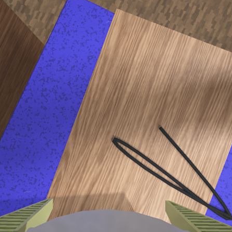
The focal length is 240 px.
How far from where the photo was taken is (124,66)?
0.35 m

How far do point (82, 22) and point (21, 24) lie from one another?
51.8 cm

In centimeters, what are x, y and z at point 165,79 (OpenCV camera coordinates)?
(7.3, -5.3, 35.2)

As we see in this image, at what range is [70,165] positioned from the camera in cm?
34.8

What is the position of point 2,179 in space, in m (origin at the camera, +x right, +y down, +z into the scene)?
(-0.166, 0.093, 0.345)

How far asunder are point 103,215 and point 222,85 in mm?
350

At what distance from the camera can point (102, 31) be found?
0.35m

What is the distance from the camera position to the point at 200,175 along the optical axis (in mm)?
353

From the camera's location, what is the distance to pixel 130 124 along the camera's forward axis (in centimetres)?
35.1

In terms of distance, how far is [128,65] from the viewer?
13.74 inches

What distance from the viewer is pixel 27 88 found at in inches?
13.52

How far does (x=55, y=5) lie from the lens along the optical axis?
113.5 cm

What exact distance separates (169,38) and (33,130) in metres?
0.24

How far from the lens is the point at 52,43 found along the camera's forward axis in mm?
344

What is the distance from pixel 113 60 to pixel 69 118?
107 millimetres

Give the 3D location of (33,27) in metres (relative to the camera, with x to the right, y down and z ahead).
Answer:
(-0.396, -0.425, 1.132)
